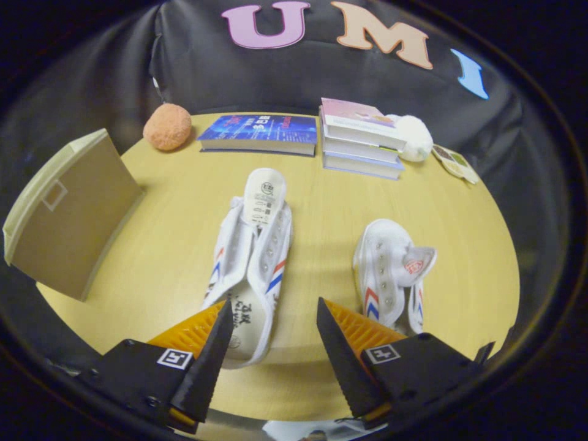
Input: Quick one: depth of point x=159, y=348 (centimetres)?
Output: 5.7 cm
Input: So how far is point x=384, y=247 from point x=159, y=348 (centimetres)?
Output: 22.6 cm
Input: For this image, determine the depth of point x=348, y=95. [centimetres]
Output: 56.7 cm
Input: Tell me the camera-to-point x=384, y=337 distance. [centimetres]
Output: 8.3 cm
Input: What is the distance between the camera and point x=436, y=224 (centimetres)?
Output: 31.0 cm
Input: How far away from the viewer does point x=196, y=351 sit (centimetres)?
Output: 6.8 cm
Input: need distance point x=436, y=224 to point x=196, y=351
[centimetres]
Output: 40.3 cm
